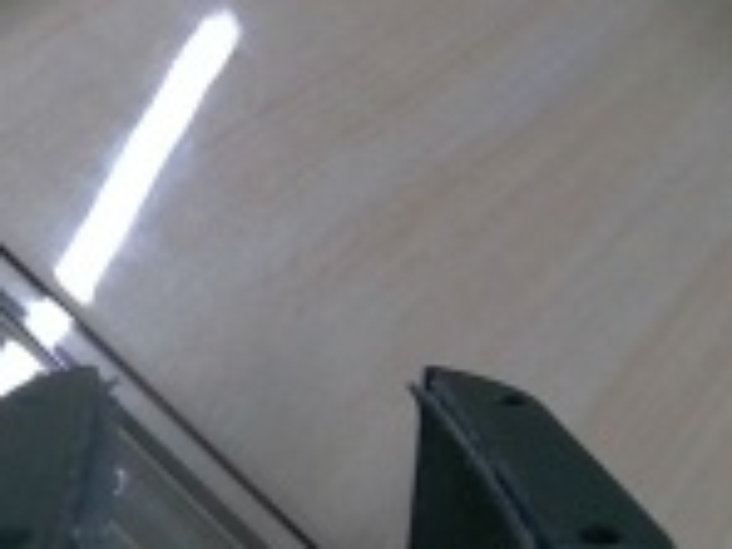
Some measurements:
- Looking at this photo, what's the depth of the surface at column 279, row 447 (mm)? Tell me briefly.
- It's roughly 123 mm from the lens.
- Of the surface at column 719, row 462 and the surface at column 126, row 472, which is a longer way from the camera? Tell me briefly.
- That would be the surface at column 719, row 462.
- Tell me the distance between the camera and the surface at column 96, row 150. Give it in mm. Tell me briefly.
- I'd say 133 mm.
- Quick check: how far is the surface at column 259, row 511 from the surface at column 96, row 150 (mm)? Tell me briefly.
- approx 50 mm
- is the surface at column 259, row 511 more distant from the lens than the surface at column 680, row 229
Answer yes or no.
- no
- Find the depth of the surface at column 393, row 412. Give it in mm. Tell me briefly.
- Looks like 132 mm.
